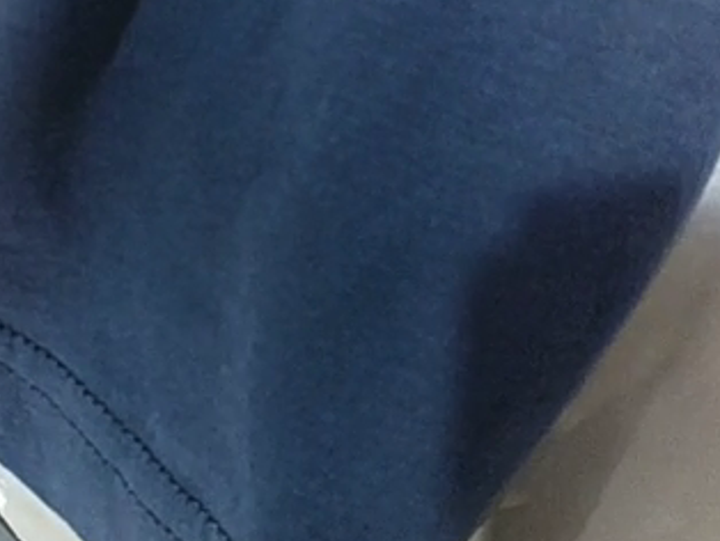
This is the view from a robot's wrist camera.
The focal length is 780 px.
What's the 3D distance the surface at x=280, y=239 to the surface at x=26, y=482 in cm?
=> 6.9 centimeters
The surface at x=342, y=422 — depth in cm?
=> 9.1 centimeters
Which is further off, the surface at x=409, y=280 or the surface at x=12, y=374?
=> the surface at x=12, y=374
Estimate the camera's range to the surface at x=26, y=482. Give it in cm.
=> 12.3 centimeters
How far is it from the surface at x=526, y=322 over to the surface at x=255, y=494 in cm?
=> 3.9 centimeters
